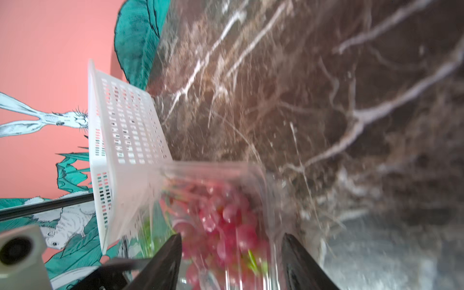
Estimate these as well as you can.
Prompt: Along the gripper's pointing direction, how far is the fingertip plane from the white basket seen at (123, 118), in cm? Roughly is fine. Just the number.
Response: 19

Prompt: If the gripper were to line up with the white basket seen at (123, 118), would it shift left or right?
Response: left

